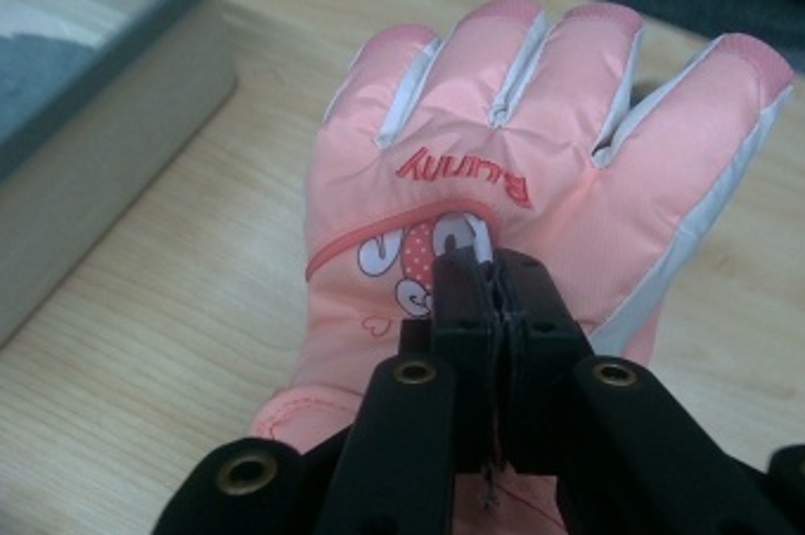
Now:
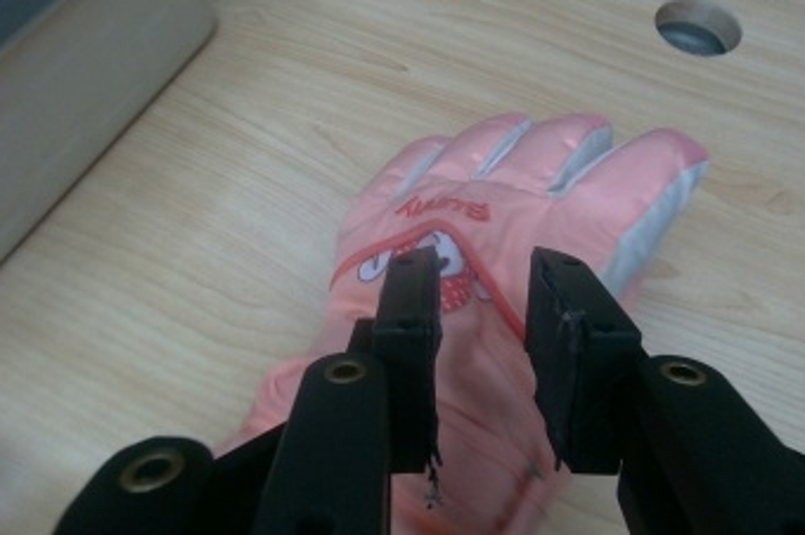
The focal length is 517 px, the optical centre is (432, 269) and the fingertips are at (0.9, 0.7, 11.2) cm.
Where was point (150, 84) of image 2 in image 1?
[180, 137]
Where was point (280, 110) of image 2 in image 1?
[298, 164]
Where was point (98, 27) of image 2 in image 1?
[145, 93]
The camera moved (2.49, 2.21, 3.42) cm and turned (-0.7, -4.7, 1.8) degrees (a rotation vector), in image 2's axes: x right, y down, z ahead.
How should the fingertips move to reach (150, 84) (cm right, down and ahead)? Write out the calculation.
In image 1: (180, 137)
Lens distortion: small
Without the rotation = (180, 137) rotated by (0.7, 4.7, -1.8) degrees = (226, 142)
Parallax in x = 226 − 150 = 76 px
Pixels from centre = 226 − 432 = -206 px
Depth = (focal length × move right − pixels from centre × move ahead) / parallax = (517 × 2.49 − (-206) × 3.42) / 76 = (1287.33 − (-704.52)) / 76 = 1991.85 / 76 = 26.2 cm
Right of the camera ≈ -14.4 cm
Down from the camera ≈ -9.5 cm
From the fingertips = (right, down, depth) − fingertips = (-14.4, -9.5, 26.2) − (0.9, 0.7, 11.2) = (-15.3, -10.2, 15.0) cm
Between the fingers? no
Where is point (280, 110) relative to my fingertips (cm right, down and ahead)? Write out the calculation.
In image 1: (298, 164)
Lens distortion: small
Without the rotation = (298, 164) rotated by (0.7, 4.7, -1.8) degrees = (339, 163)
Parallax in x = 339 − 280 = 59 px
Pixels from centre = 339 − 432 = -93 px
Depth = (focal length × move right − pixels from centre × move ahead) / parallax = (517 × 2.49 − (-93) × 3.42) / 59 = (1287.33 − (-318.06)) / 59 = 1605.39 / 59 = 27.2 cm
Right of the camera = (x − centre x) × depth / focal length = (280 − 432) × 27.2 / 517 = -8.0 cm
Down from the camera = (y − centre y) × depth / focal length = (110 − 269) × 27.2 / 517 = -8.4 cm
From the fingertips = (right, down, depth) − fingertips = (-8.0, -8.4, 27.2) − (0.9, 0.7, 11.2) = (-8.9, -9.1, 16.0) cm
Between the fingers? no
